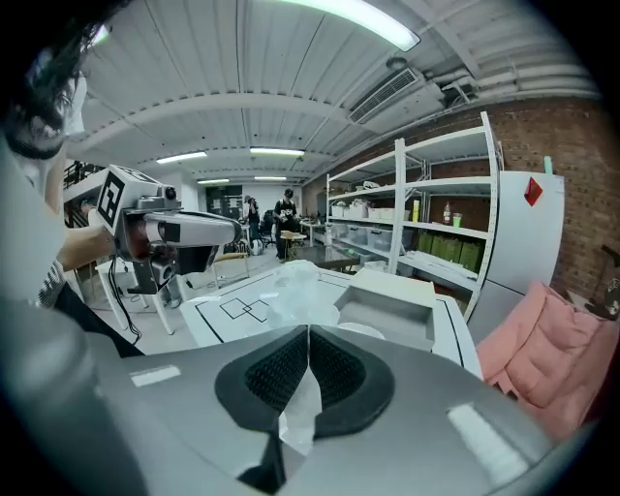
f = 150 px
<question>What is the distance between the camera and the spot at pixel [431, 262]?
1. 129 centimetres 2. 79 centimetres</question>
<answer>1</answer>
<question>Estimate the distance from the camera to the spot at pixel [270, 284].
1. 93 centimetres 2. 35 centimetres 3. 152 centimetres 4. 57 centimetres</question>
<answer>4</answer>
<question>Checking: how far is the spot at pixel [185, 192] from my camera right now?
1. 830 centimetres 2. 1724 centimetres 3. 399 centimetres</question>
<answer>3</answer>
<question>Range to the spot at pixel [206, 241]?
1. 21 centimetres 2. 14 centimetres 3. 32 centimetres 4. 48 centimetres</question>
<answer>2</answer>
